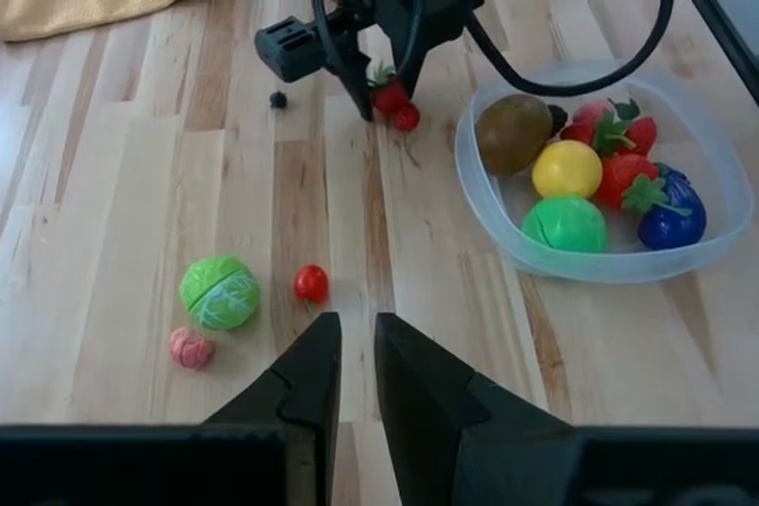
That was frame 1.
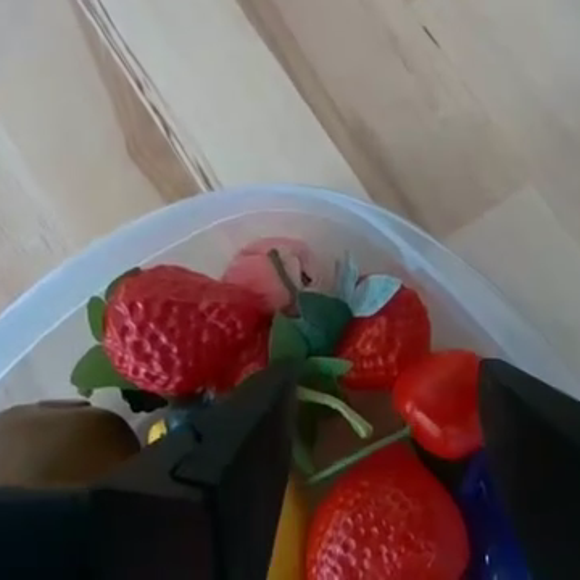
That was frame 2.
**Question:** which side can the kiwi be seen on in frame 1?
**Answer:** right

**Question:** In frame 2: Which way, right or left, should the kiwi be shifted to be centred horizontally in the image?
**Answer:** right

